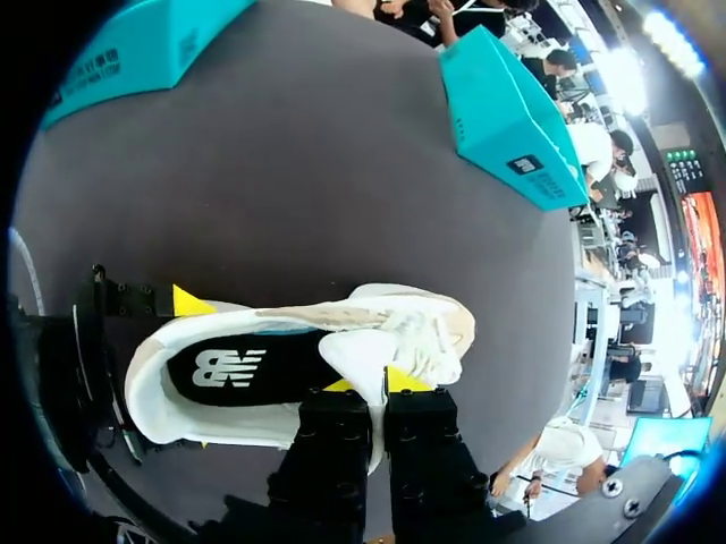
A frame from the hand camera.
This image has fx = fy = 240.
The surface at (570, 314) — depth, in inches?
23.3

What is the distance between the camera and the surface at (259, 255), in inches?
7.4

Estimate the true distance between the surface at (259, 255) and the surface at (481, 357). Measure in inches.
12.9

Give the depth of the surface at (193, 220) relative to the camera. Measure in inches.
6.2

Now find how far the surface at (222, 240) is from the surface at (570, 314). Measure in inches.
34.5

Please tell me whether the surface at (438, 223) or the surface at (222, 240) is farther from the camera.
surface at (438, 223)

Is the surface at (336, 163) more distant from the camera than 15 inches? True or false?
false

Please verify whether the lens is less than 5.4 inches from the surface at (481, 357). True or false?
false

